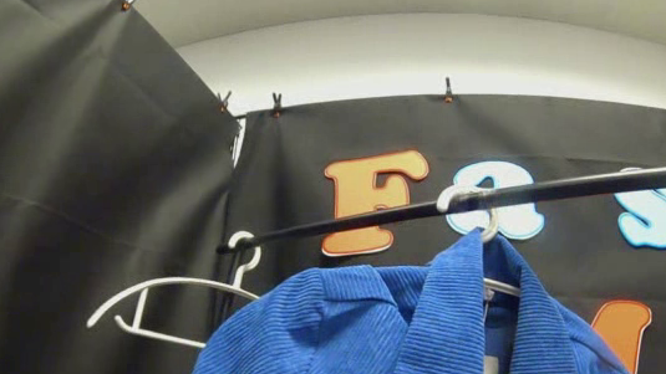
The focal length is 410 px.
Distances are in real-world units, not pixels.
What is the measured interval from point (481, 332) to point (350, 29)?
2218 millimetres

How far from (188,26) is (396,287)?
247.9 centimetres

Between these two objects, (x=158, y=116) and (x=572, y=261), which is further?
(x=158, y=116)

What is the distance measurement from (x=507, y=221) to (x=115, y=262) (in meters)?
0.875

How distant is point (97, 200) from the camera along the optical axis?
2.389 feet

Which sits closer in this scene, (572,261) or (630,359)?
(630,359)

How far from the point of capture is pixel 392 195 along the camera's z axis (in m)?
0.984

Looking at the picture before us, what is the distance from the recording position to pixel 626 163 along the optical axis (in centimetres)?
83.9

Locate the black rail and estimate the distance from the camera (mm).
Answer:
(642, 183), 229 mm

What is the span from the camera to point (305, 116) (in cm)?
127.2

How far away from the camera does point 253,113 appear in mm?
1378

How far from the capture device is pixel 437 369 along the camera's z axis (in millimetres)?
227

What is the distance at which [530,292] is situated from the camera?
27.9 centimetres

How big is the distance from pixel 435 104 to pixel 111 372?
3.732ft

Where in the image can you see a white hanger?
(491, 224)

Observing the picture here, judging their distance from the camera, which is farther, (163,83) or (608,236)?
(163,83)

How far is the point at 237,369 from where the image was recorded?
248 millimetres

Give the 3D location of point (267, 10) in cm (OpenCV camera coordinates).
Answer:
(-36.5, -123.8, 217.1)

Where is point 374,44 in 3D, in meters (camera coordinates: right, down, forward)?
(0.217, -0.885, 2.011)
